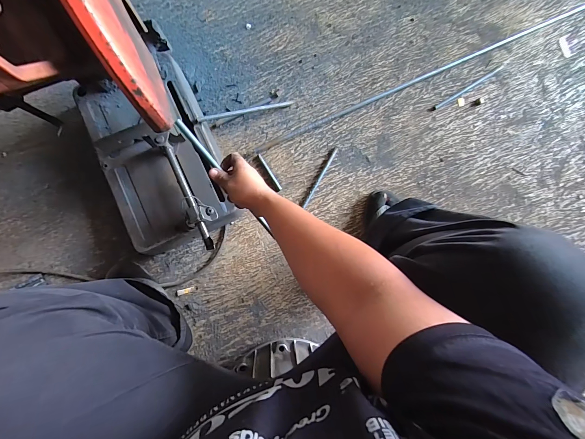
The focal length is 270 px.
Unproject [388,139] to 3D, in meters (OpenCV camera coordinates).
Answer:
(0.260, -0.220, 0.742)

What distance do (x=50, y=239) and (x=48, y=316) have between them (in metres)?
0.52

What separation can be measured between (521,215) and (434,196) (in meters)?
0.23

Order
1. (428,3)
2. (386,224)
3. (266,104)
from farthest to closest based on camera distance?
(428,3), (266,104), (386,224)

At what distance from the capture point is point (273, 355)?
0.61 metres

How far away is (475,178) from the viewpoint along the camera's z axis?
738 millimetres

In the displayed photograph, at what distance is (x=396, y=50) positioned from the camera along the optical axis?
0.77m

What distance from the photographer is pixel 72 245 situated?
2.171 feet

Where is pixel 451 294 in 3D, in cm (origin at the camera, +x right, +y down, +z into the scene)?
(16.7, 7.8, 29.0)

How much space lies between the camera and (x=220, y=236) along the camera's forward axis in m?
0.68

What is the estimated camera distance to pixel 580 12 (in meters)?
0.83

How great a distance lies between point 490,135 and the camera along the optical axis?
75.6 cm

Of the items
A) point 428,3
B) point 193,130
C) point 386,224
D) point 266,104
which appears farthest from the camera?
point 428,3

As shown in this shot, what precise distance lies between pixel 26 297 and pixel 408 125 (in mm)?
826

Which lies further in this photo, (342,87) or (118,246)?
(342,87)

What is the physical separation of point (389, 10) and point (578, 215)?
77.1 cm

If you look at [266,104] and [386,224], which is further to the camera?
[266,104]

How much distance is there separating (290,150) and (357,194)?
0.695 feet

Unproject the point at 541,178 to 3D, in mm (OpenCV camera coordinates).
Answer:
(683, -113, 755)

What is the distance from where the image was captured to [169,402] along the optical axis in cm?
31.7

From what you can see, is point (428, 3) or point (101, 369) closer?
point (101, 369)

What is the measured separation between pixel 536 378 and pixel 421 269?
0.15 m

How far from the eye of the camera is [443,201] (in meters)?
0.73
